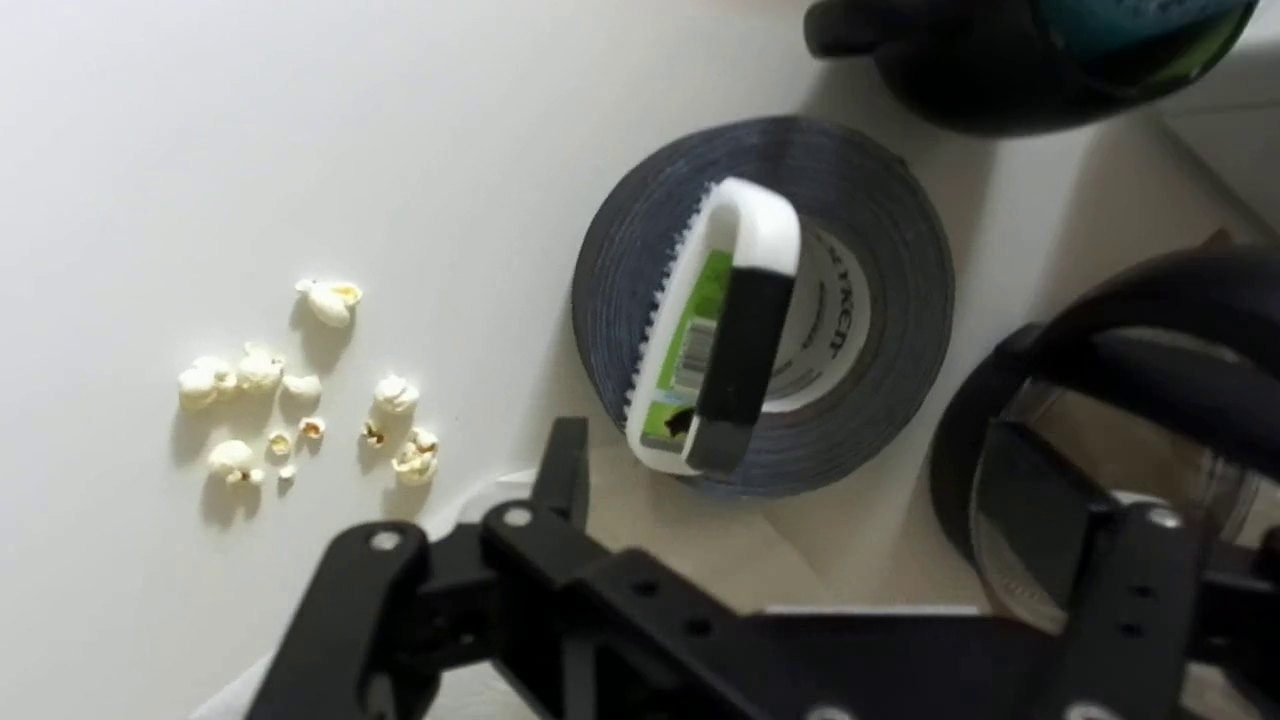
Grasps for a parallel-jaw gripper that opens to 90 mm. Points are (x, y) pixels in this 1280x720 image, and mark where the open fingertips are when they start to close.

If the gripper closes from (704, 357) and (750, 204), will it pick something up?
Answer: No

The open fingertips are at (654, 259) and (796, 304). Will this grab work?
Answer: Yes

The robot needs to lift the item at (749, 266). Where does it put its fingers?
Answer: [[619, 315], [798, 356]]

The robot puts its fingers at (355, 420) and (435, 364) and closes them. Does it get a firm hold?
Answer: Yes

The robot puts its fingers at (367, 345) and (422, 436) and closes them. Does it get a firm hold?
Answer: No

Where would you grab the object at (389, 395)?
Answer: [[362, 437], [429, 347]]

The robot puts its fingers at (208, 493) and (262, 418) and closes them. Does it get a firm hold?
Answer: Yes

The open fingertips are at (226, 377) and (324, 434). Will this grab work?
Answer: No

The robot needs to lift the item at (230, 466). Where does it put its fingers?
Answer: [[196, 477], [284, 448]]

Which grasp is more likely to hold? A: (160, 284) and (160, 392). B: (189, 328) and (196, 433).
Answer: B

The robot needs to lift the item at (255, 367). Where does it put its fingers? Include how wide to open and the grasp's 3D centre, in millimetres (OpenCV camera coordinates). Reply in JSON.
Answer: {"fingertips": [[194, 339], [214, 423]], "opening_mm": 34, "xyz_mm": [-172, 7, 287]}

